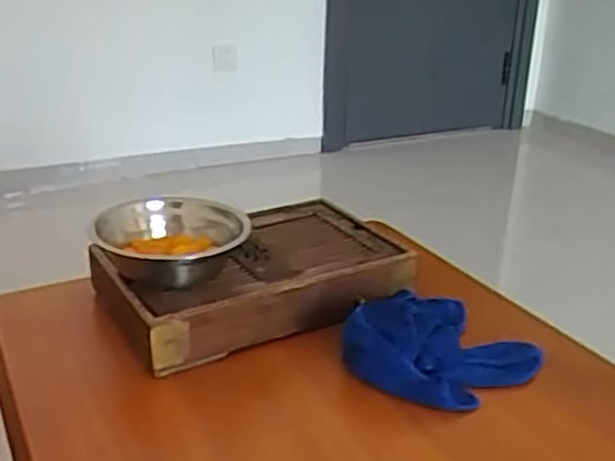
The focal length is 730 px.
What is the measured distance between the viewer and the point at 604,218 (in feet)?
7.060

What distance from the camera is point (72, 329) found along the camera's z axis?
2.682 feet

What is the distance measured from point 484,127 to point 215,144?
0.946m

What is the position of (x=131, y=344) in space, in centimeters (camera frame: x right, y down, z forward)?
(-19.3, 12.5, 79.6)

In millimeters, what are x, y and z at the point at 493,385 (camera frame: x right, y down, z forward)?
(178, 148, 707)

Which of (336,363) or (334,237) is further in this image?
(334,237)

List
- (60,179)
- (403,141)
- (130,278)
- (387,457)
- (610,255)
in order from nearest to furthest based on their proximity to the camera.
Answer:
(387,457) < (130,278) < (610,255) < (60,179) < (403,141)

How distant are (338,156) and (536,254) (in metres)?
0.777

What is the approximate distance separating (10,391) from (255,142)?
1.963 metres

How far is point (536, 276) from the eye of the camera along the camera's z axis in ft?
7.604

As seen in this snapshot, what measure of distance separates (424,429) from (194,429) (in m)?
0.209

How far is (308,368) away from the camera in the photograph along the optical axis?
0.743 meters

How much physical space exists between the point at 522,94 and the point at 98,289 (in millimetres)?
2038

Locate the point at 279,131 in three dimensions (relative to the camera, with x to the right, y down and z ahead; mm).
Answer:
(-99, -347, 2569)

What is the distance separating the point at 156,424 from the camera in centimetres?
67.6

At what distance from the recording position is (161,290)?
0.763m

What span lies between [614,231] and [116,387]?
1.775 meters

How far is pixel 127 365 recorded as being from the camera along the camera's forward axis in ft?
2.488

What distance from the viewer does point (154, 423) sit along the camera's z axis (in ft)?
2.221

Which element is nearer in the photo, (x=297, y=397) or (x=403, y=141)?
(x=297, y=397)

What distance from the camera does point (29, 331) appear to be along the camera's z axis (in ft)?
2.657

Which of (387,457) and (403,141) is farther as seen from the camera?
(403,141)

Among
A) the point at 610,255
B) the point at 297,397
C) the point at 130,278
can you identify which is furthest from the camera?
the point at 610,255
